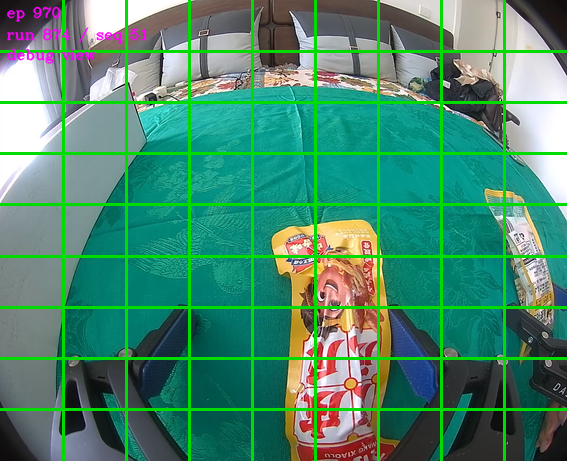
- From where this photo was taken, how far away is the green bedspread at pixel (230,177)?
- Close to 18.1 centimeters.
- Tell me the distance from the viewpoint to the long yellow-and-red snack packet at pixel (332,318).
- Its depth is about 9.1 centimeters.
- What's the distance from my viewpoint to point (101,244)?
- 14.0 centimeters, roughly.
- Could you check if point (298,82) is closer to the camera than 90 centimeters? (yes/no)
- Yes.
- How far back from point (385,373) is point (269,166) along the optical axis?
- About 10.9 centimeters further away.
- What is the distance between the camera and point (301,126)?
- About 24.2 centimeters.
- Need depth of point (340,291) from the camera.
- Roughly 9.6 centimeters.
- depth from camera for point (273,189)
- It's 17.0 centimeters away.
